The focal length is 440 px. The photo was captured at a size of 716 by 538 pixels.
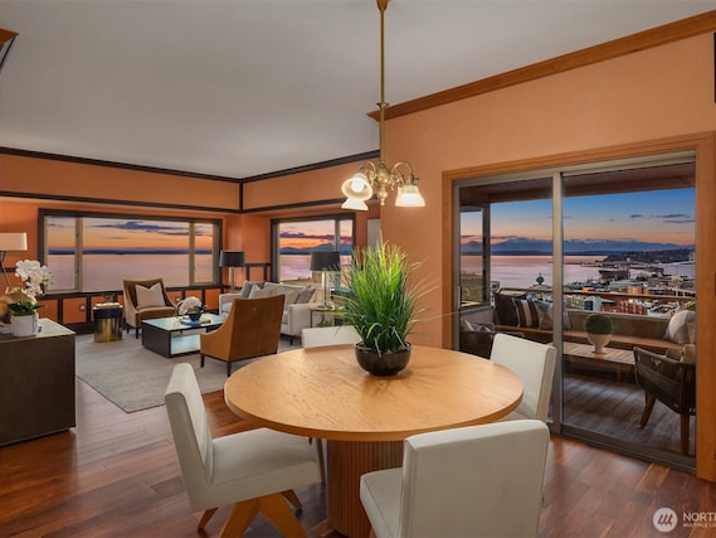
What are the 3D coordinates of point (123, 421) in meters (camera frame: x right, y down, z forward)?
(-1.84, 1.20, 3.51)

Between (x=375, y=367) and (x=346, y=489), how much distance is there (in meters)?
0.58

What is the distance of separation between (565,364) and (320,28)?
284cm

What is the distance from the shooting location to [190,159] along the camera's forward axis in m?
6.49

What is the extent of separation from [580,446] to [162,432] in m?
2.97

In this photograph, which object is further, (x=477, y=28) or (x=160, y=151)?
(x=160, y=151)

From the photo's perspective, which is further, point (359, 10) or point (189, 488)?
point (359, 10)

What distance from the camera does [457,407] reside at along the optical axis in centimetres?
164

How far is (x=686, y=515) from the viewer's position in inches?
86.1

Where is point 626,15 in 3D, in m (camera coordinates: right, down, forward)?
(1.53, -1.44, 2.49)

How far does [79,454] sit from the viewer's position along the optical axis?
9.66 ft

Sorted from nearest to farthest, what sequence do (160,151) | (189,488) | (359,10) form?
(189,488), (359,10), (160,151)

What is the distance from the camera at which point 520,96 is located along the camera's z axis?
10.7 ft

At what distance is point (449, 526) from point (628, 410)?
2.48 meters

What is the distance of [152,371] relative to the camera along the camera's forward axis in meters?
4.90

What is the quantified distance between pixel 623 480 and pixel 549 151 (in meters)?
2.15

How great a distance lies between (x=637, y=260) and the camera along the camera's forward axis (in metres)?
2.97

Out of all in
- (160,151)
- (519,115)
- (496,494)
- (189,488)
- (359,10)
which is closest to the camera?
(496,494)

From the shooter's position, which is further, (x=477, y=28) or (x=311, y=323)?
(x=311, y=323)

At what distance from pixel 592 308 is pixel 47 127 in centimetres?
567

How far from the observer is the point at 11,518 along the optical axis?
2.23 m

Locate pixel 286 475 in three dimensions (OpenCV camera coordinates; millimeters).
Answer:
(-288, 832, 1789)

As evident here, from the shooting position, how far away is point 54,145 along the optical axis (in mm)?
5687
